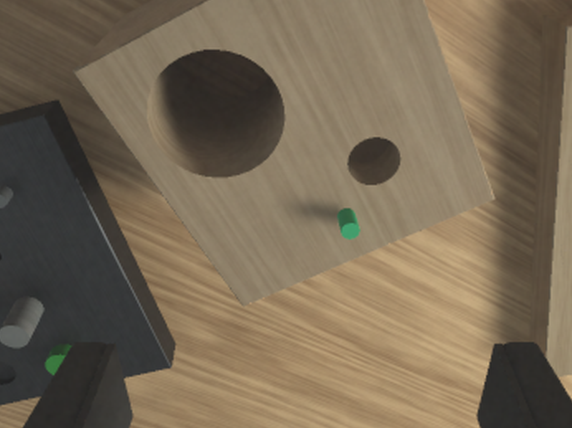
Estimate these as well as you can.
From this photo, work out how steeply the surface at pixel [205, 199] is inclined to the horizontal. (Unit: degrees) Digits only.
0
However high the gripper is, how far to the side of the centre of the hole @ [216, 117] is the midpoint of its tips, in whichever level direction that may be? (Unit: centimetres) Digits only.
4
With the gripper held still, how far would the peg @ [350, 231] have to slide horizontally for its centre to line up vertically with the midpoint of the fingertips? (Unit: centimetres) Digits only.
2
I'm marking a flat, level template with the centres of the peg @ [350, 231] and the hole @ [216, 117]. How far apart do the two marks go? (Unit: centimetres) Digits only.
5
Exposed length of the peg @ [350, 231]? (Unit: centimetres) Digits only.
1
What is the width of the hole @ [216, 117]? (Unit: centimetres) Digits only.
4
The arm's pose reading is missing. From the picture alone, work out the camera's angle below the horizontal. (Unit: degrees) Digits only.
58
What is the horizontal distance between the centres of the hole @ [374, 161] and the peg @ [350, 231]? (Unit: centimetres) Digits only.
2
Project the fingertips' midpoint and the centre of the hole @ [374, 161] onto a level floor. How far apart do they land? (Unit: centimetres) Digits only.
3
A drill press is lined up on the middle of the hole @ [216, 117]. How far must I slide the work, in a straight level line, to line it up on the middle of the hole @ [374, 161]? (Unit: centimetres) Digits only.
5
